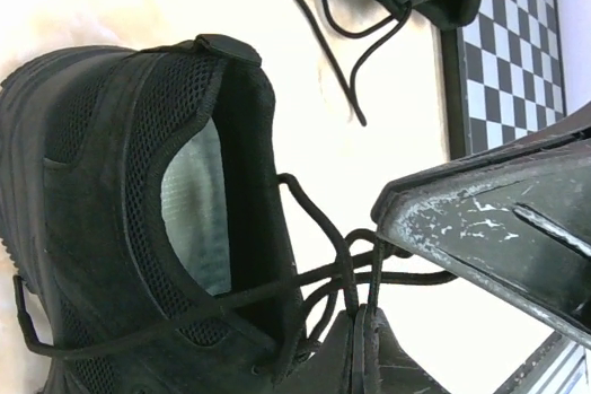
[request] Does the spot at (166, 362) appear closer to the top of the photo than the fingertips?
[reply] no
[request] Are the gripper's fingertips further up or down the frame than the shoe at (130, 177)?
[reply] down
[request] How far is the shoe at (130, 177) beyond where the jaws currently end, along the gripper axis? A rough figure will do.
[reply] 3 centimetres
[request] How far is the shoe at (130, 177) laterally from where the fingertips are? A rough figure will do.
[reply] left by 7 centimetres
